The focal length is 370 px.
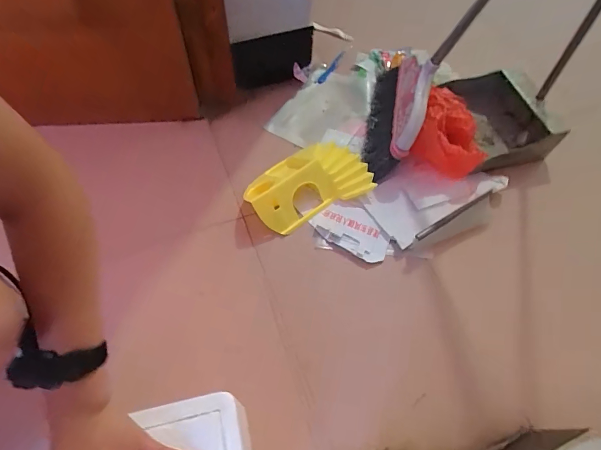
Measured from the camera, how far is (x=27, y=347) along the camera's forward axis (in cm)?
35.0

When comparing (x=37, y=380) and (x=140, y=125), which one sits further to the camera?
(x=140, y=125)

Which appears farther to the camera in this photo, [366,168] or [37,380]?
[366,168]

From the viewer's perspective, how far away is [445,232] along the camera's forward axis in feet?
2.248

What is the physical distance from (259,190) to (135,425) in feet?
1.378

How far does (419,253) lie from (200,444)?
1.560ft

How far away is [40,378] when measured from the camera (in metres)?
0.337

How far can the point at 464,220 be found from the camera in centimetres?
69.7

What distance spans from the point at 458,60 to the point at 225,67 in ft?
1.602

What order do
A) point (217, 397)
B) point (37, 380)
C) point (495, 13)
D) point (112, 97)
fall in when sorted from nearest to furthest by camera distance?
point (37, 380) < point (217, 397) < point (495, 13) < point (112, 97)

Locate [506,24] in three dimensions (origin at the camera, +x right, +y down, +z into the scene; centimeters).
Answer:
(38.8, -37.8, 69.8)

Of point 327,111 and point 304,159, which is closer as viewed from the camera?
point 304,159

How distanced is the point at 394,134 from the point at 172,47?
1.532 feet

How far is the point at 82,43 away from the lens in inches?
28.11

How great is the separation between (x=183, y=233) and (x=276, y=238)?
0.568 ft

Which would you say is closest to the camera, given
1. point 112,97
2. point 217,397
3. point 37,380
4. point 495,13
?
point 37,380

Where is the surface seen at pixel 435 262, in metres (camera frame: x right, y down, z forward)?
(0.255, 0.070, 0.696)

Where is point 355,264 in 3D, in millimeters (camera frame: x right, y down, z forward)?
(100, 71, 673)

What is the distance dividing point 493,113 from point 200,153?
2.347ft

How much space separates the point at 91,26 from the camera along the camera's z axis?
2.245 feet

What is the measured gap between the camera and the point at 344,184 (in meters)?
0.718

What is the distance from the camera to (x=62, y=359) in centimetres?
34.8

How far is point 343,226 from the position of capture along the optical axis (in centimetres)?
69.9
